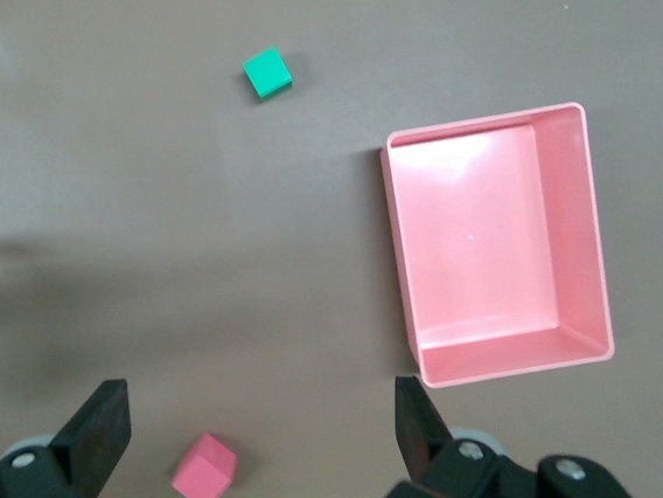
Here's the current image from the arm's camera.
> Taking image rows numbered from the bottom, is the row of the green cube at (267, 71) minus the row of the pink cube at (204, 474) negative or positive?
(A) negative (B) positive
B
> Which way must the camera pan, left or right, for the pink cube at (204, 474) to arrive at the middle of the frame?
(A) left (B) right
A
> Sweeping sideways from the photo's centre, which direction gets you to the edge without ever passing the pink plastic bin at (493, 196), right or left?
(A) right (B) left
B
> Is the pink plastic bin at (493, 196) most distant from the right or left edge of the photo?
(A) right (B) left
B
